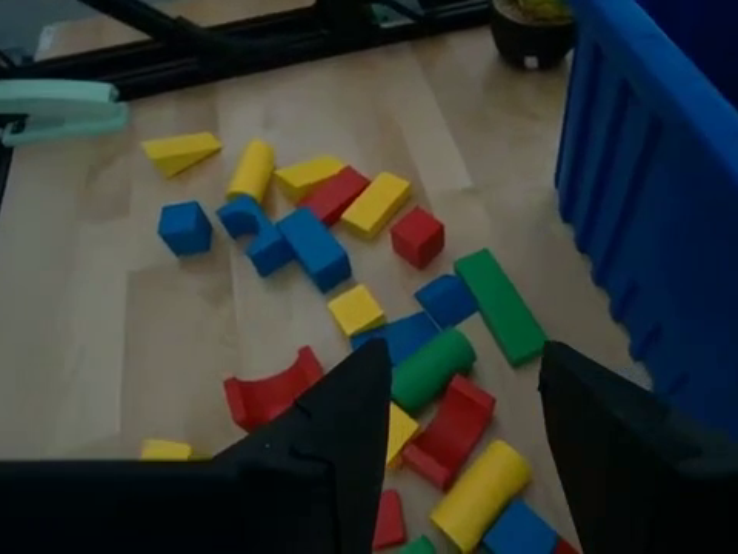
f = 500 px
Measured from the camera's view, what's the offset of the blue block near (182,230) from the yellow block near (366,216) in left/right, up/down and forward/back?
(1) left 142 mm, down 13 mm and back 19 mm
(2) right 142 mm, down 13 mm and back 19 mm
(1) left 142 mm, down 13 mm and back 19 mm
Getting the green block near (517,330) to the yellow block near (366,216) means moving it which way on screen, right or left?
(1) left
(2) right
(1) left
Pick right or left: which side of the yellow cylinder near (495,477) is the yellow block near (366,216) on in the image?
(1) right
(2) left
(2) left
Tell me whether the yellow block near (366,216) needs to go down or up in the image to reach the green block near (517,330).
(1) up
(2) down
(2) down
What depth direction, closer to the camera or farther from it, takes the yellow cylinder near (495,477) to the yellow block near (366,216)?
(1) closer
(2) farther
(2) farther
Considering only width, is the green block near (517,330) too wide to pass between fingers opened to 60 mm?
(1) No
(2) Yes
(1) No
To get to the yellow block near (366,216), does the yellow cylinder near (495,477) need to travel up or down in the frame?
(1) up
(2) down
(1) up
